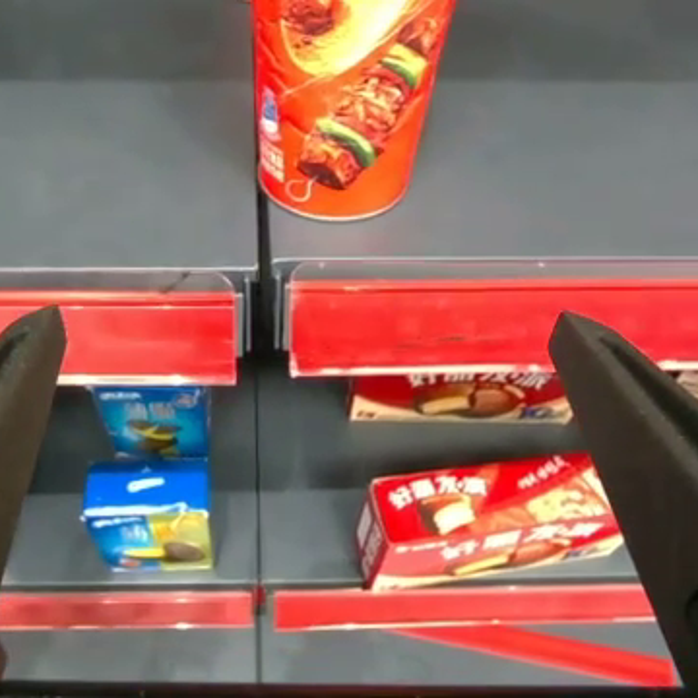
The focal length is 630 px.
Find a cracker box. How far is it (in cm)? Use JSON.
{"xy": [456, 524], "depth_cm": 51.3}
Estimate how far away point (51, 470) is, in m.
0.656
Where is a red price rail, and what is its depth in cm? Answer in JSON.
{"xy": [413, 317], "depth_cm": 26.5}
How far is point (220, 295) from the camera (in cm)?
26.0
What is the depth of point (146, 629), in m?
0.613
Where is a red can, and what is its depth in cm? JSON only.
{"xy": [349, 51], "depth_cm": 22.1}
